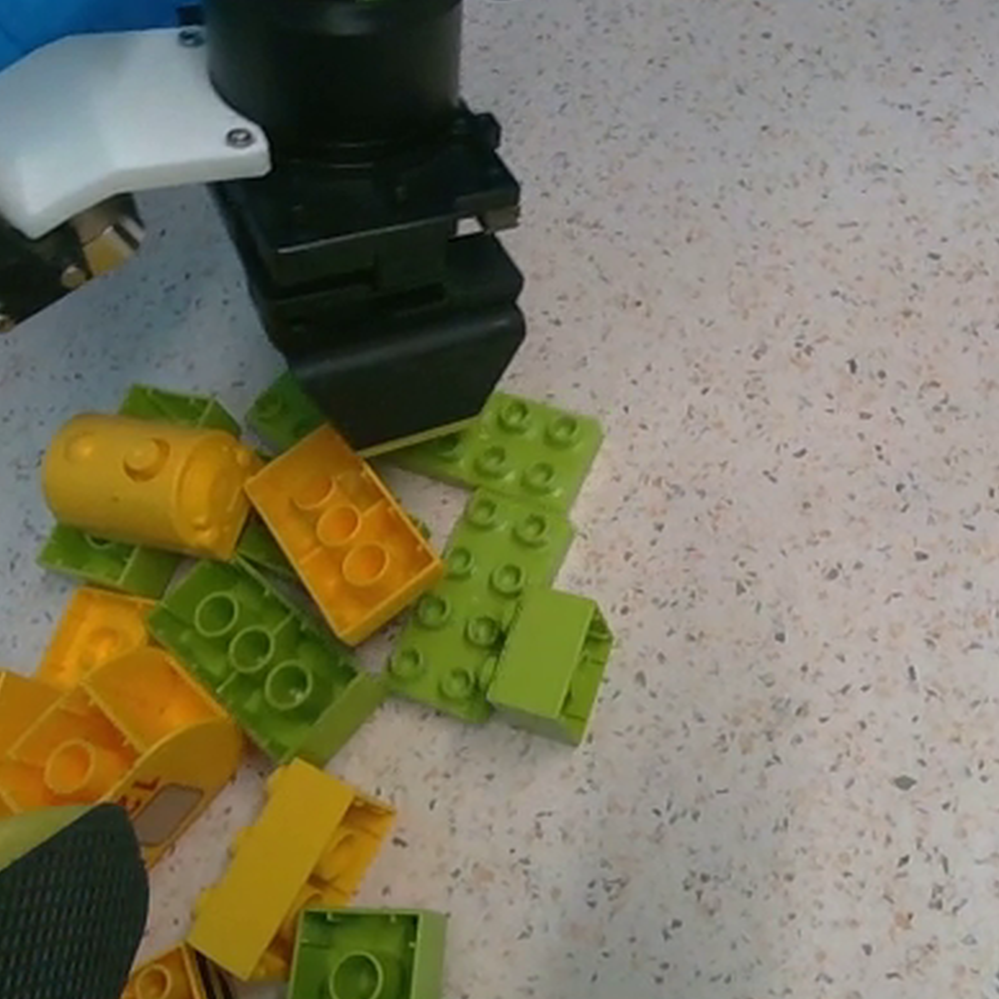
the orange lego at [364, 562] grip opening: 3 cm
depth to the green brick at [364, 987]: 24 cm
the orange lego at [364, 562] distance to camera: 27 cm
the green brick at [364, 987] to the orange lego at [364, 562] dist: 10 cm
